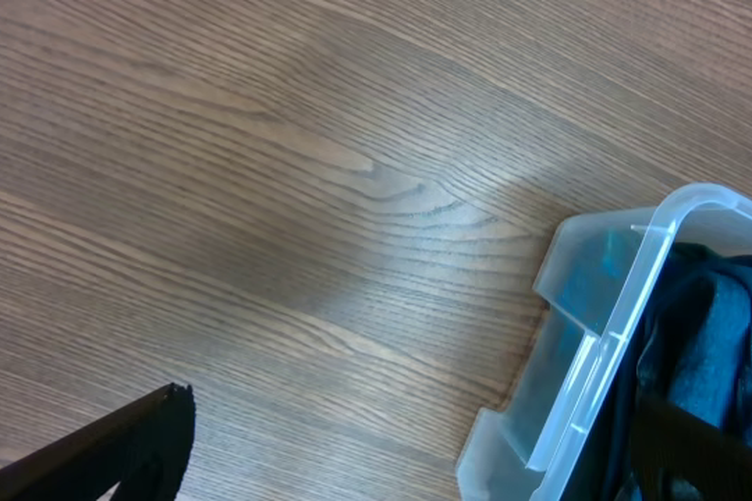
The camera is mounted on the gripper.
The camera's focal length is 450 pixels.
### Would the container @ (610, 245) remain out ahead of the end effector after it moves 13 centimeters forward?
yep

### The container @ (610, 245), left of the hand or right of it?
right

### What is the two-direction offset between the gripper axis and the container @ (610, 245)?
right 12.2 centimeters and down 4.5 centimeters

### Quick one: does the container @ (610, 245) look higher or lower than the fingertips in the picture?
higher

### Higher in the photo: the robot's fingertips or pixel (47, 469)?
the robot's fingertips

